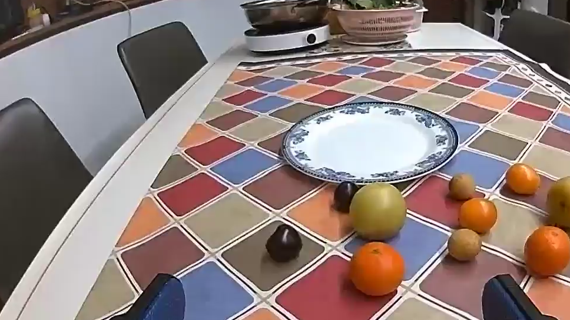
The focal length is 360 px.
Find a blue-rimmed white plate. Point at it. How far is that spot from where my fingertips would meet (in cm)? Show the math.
Where the fingertips would meet: pixel (332, 268), depth ≈ 13.1 cm
Blue-rimmed white plate: pixel (361, 142), depth ≈ 45.6 cm
Ahead = object depth - fingertip depth = 45.6 - 13.1 = 32.5 cm
Right of the fingertips ≈ 3.6 cm
Down from the fingertips ≈ -7.5 cm
Straight-line distance = sqrt(ahead^2 + right^2 + down^2) = sqrt(32.5^2 + 3.6^2 + (-7.5)^2) = 33.5 cm
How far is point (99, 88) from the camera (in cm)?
108.9
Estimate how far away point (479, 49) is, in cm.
88.3
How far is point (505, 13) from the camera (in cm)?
199.7
